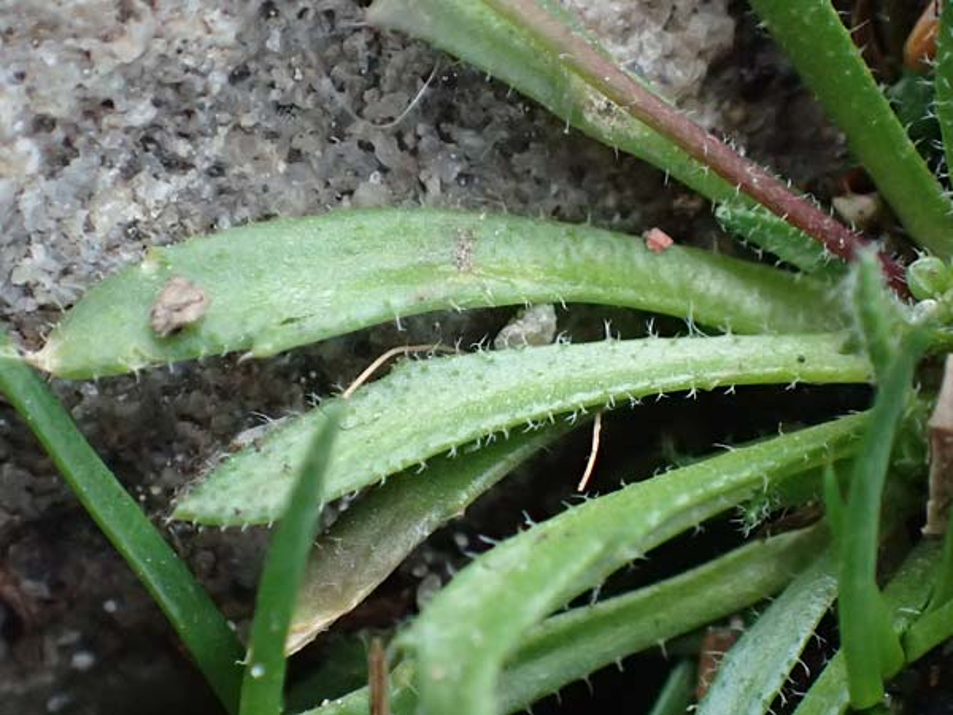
Operator: What distance is the brown speck on leaf at 178,307 from the camera at?
Robot: 5.8 cm.
Operator: Quick one: depth of the green leaf at 407,280?
Robot: 6.1 cm.
Operator: How far from the camera would you say the small brown debris at 591,453 is?
Robot: 6.4 cm.
Operator: The brown speck on leaf at 178,307 to the small brown debris at 591,453, how far?
Robot: 1.4 cm.
